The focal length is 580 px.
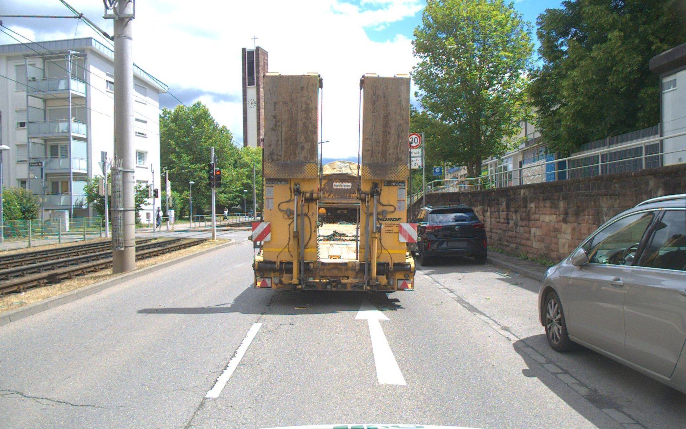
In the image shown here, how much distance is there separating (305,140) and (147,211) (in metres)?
47.4

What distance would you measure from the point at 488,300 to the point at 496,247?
8.55m

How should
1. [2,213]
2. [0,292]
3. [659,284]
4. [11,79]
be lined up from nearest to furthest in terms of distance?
[659,284] < [0,292] < [2,213] < [11,79]

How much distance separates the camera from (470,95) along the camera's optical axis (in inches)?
984

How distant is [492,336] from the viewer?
6.95m

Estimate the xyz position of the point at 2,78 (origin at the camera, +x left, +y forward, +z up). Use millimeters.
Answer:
(28056, 46744, 10250)

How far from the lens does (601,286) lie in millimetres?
5242

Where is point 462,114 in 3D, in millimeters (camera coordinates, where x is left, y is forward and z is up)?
(-4928, 25010, 3967)

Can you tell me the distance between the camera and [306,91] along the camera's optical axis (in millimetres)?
8842

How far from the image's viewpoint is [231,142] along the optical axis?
7028 centimetres

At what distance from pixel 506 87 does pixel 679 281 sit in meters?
25.1

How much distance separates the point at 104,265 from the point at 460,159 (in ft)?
51.8

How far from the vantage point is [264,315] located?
836 cm

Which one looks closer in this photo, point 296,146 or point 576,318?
point 576,318

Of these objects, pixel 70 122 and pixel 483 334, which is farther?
pixel 70 122

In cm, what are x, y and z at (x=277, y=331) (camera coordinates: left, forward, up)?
(89, 719, -143)

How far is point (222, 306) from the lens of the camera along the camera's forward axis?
904 centimetres

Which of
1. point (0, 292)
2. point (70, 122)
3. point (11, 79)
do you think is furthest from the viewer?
point (11, 79)

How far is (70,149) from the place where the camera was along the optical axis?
45.8m

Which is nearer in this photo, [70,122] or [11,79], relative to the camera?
[70,122]

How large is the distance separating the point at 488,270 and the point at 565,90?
24.4 ft

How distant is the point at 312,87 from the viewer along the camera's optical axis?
29.0ft

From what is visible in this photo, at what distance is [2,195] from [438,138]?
1976 centimetres
